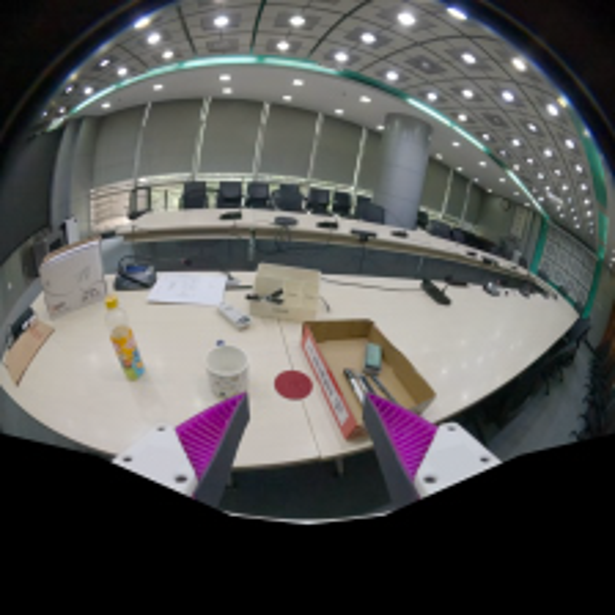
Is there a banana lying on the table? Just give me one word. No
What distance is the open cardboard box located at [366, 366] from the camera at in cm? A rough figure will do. 60 cm
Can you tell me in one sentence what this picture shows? A two-fingered gripper faces a pale table holding a mug, a drink bottle, a red disc, an open box and some papers, in a large conference room with rows of chairs.
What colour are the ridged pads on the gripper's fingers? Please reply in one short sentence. The ridged pads are bright purple.
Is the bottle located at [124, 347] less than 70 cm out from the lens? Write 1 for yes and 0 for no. 1
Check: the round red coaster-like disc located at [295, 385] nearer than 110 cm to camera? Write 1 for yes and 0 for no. 1
